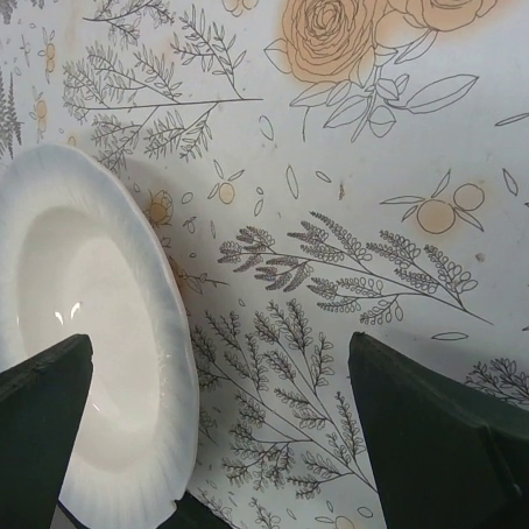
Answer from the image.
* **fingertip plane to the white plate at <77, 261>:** 11.1 cm
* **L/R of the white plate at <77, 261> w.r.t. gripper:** left
